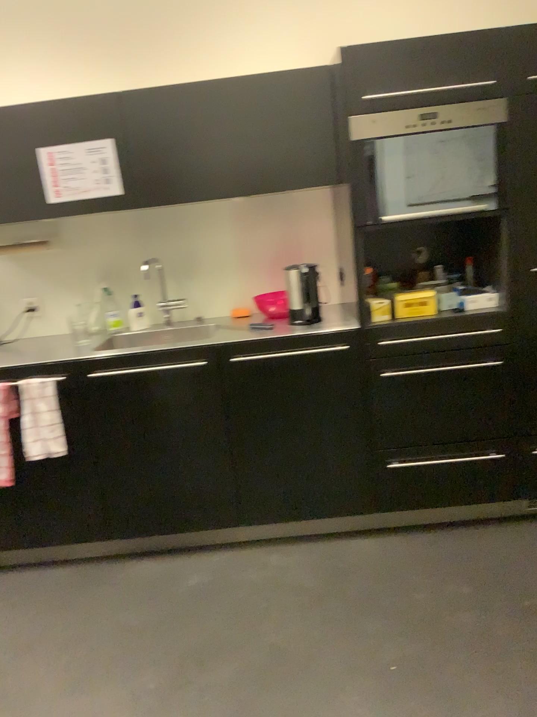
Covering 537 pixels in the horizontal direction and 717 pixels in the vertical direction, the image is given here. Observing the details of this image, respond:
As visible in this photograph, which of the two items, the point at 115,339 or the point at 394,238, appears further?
the point at 394,238

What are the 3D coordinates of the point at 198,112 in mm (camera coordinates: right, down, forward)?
(-269, -935, 2342)

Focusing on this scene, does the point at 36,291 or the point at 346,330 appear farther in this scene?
the point at 36,291

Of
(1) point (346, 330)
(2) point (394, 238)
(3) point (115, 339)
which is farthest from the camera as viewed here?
(2) point (394, 238)

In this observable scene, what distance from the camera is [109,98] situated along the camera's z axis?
2.36 meters

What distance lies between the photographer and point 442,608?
2014 mm

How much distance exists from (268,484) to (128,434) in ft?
1.97

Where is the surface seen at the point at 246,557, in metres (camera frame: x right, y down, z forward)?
(-0.09, 0.85, 2.45)

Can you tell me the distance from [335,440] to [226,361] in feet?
1.77

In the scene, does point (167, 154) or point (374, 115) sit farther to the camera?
point (167, 154)

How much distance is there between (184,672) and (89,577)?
2.40ft

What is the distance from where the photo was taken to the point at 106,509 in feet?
8.08

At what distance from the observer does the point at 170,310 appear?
286 centimetres

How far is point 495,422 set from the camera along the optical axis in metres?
2.38

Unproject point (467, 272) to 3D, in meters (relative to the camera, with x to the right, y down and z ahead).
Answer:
(0.82, -0.32, 2.44)

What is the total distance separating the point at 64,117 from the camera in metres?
2.34

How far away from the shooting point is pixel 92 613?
2.19 m

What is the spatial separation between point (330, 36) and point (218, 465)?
1905mm

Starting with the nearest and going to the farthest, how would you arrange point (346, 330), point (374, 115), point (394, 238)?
point (374, 115) < point (346, 330) < point (394, 238)

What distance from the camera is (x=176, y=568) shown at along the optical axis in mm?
2416

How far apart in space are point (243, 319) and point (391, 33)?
140cm

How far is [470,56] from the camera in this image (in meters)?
2.06

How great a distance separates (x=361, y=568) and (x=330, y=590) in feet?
0.59
